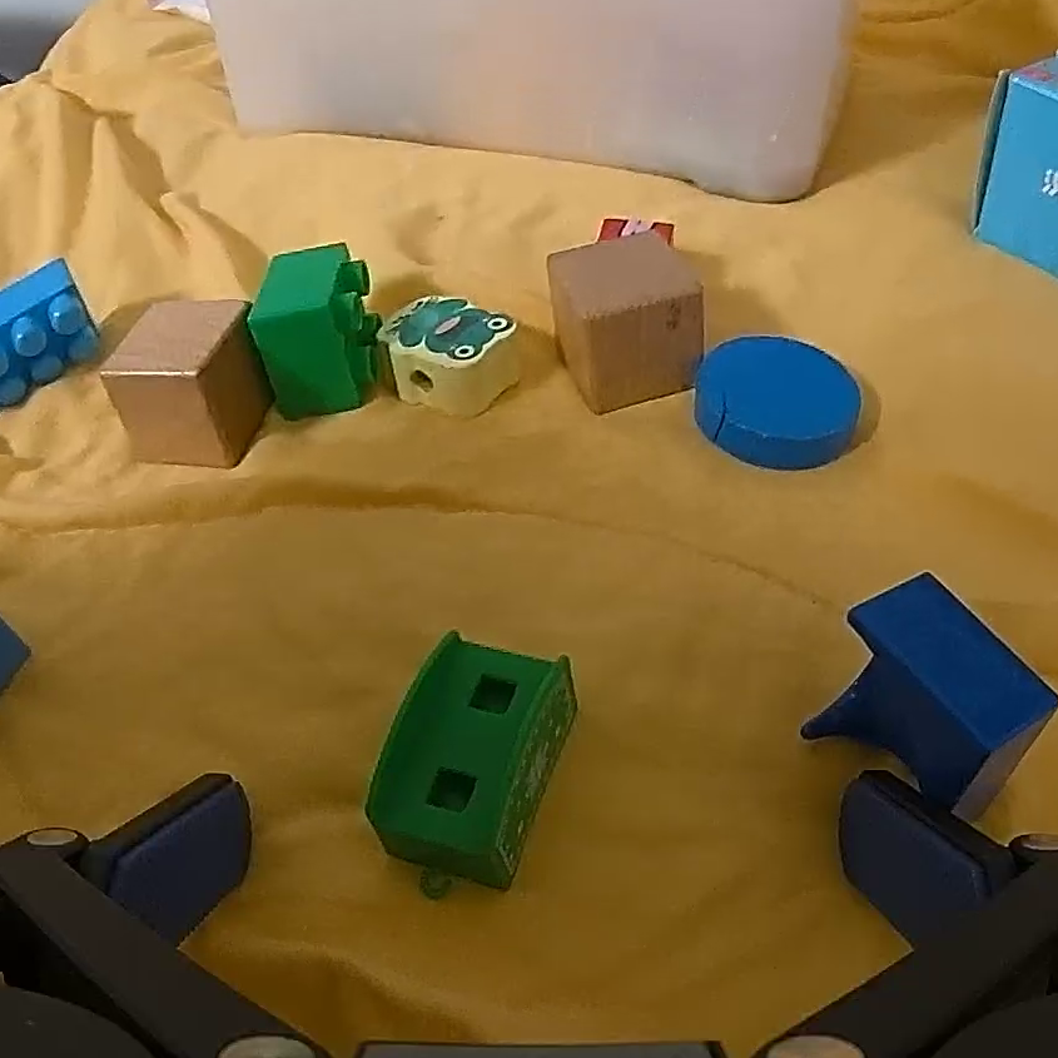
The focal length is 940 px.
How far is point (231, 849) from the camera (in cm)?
12.9
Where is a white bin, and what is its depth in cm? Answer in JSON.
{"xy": [534, 43], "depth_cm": 27.1}
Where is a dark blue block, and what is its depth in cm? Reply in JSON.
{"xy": [947, 694], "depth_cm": 12.2}
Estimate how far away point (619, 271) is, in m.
0.205
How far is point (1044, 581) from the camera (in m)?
0.170
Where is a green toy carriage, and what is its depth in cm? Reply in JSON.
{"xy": [473, 763], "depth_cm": 14.0}
